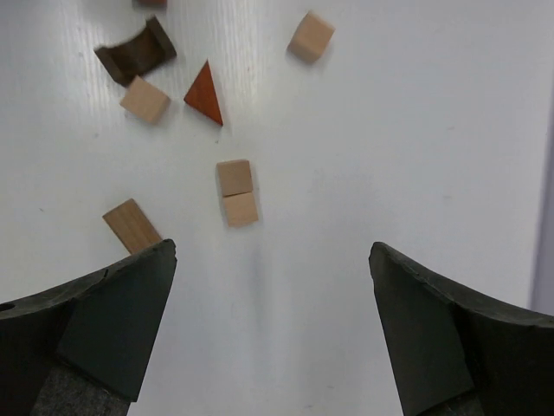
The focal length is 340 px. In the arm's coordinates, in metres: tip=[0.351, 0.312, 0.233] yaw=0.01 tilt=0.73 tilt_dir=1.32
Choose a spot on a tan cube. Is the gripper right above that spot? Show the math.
Tan cube: at (143, 100)
Spot straight below the gripper: (237, 193)
Error right in the image ≈ -0.080 m
Error up in the image ≈ 0.084 m
Image right, in the arm's axes = (cos(yaw), sin(yaw)) = (cos(0.01), sin(0.01)) = (1.000, 0.010)
Image up, in the arm's axes = (-sin(yaw), cos(yaw)) = (-0.010, 1.000)
Move = error right × image right + error up × image up = -0.080 × (1.000, 0.010) + 0.084 × (-0.010, 1.000) = (-0.081, 0.083) m
New position = tip + move = (0.351, 0.312) + (-0.081, 0.083) = (0.270, 0.395) m
Distance to move = √((-0.081)² + 0.083²) = 0.116 m
Lined up (within 0.02 m)? 0.116 ≥ 0.02, so no
